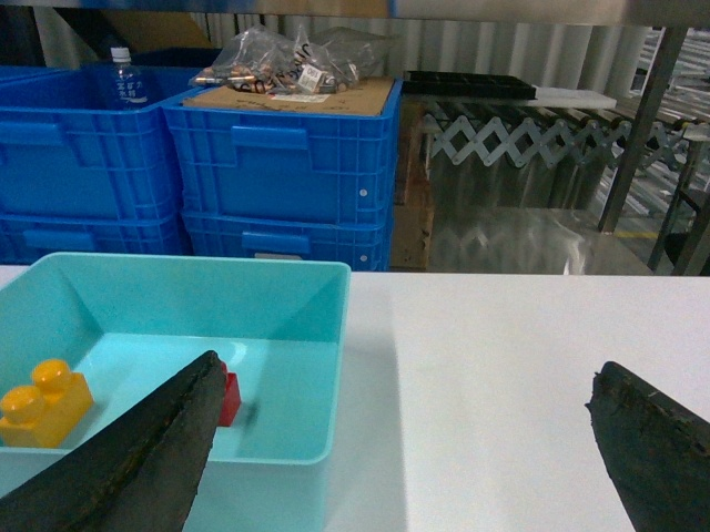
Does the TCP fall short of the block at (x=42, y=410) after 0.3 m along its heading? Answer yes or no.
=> No.
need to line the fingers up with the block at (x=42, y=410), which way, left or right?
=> Left.
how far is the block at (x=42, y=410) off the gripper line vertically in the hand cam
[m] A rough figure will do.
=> 0.19 m down.
